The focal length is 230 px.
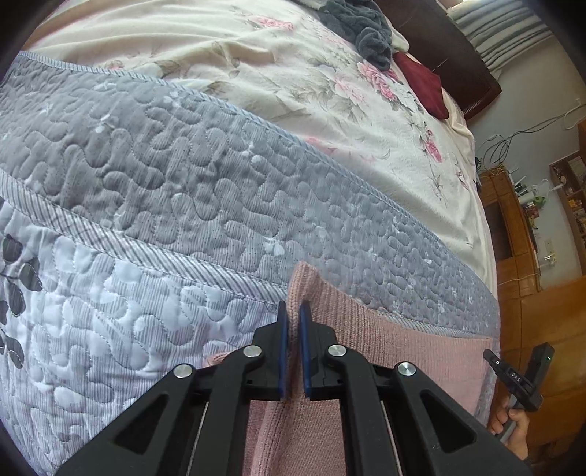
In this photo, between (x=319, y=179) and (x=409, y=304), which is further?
(x=409, y=304)

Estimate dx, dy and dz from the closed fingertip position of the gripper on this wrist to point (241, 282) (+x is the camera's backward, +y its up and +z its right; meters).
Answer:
(-0.034, 0.011, -0.038)

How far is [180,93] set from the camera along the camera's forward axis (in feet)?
0.50

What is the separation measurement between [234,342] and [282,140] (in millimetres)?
190

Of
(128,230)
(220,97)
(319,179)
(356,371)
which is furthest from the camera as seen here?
(319,179)

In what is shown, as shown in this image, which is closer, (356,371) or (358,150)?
(356,371)

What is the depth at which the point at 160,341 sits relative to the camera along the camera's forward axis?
0.12 m

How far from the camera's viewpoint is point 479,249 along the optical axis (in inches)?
20.19

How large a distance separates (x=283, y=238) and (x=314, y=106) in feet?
0.67

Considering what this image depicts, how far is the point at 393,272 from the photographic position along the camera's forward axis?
27.7cm

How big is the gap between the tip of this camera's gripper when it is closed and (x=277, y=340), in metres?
0.05

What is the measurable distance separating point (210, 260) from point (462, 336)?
445 millimetres

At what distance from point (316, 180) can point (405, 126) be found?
1.289 feet

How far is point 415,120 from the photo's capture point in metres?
0.48

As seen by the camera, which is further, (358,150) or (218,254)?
(358,150)

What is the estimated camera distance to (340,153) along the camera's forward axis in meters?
0.25

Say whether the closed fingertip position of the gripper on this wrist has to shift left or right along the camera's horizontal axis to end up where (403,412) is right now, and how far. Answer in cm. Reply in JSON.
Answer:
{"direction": "right", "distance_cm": 3.3}

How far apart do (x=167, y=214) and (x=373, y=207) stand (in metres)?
0.24

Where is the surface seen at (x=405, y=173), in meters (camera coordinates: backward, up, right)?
(-0.361, 0.141, 0.206)

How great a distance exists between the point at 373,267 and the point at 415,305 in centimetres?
9.9

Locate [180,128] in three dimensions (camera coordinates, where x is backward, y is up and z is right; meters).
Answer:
(-0.150, 0.100, -0.092)

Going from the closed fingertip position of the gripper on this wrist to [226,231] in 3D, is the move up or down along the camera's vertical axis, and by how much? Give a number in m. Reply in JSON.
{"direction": "up", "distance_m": 0.048}

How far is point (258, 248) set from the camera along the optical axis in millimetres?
180

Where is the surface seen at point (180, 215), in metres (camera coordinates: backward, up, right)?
(-0.147, 0.024, -0.081)

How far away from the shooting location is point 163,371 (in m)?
0.11

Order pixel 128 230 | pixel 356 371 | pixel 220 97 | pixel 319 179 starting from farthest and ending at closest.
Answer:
pixel 319 179 > pixel 220 97 > pixel 128 230 > pixel 356 371

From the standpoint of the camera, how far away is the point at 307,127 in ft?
0.76
